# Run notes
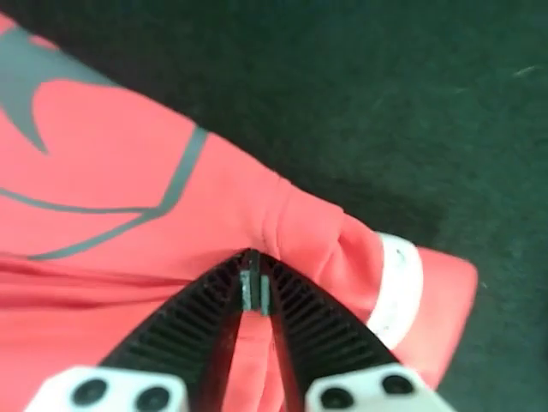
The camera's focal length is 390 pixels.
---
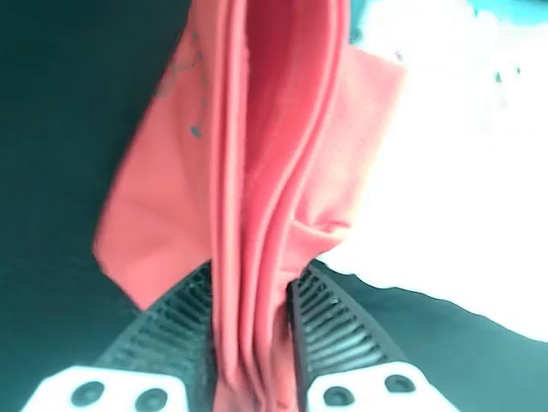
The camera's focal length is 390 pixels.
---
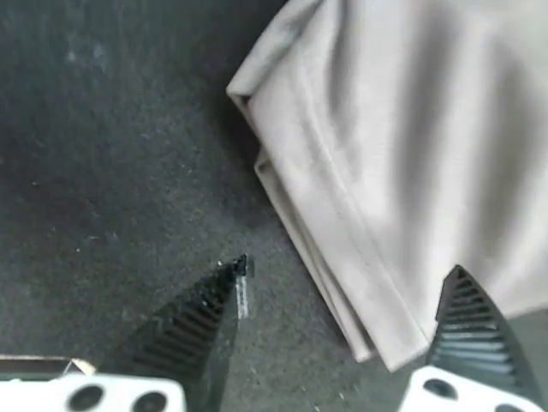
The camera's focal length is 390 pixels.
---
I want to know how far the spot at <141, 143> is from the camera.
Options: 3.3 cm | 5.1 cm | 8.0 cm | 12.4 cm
12.4 cm
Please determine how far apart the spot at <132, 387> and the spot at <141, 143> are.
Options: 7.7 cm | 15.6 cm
7.7 cm
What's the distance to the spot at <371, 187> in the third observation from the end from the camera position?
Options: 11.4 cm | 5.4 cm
11.4 cm
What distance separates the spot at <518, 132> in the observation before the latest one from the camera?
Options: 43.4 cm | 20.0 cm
20.0 cm
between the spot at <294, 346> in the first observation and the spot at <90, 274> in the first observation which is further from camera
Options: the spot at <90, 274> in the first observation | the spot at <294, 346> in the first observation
the spot at <90, 274> in the first observation
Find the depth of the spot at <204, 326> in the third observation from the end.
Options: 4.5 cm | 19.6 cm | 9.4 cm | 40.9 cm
9.4 cm
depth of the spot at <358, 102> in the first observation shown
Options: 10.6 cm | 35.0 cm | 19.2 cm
10.6 cm
